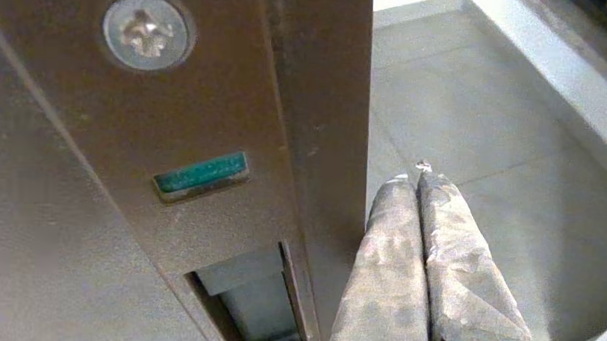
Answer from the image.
Q: Please report the distance between the lens and the spot at (422, 152). Give it in feet.
A: 4.8ft
Q: What's the camera's distance to the spot at (579, 68)? Give it in feet.
A: 4.6ft
Q: Estimate the camera's range to the spot at (605, 35). Give it in feet.
A: 4.4ft
Q: Estimate the camera's range to the spot at (582, 57). Give it in feet.
A: 4.5ft
